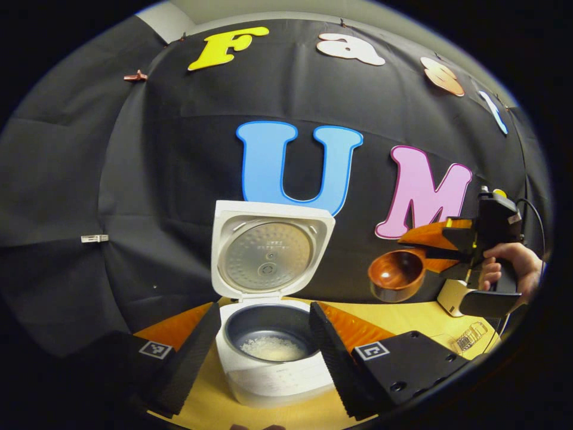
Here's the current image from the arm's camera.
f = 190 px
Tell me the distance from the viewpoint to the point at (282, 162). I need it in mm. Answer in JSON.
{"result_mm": 487}
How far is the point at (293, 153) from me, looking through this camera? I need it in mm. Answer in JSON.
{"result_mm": 480}
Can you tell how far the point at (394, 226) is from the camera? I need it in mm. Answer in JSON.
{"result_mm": 510}
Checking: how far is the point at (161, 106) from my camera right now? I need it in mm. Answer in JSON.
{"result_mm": 444}
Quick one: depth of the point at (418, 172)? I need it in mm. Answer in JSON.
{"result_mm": 451}
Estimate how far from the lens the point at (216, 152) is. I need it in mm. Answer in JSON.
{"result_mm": 492}
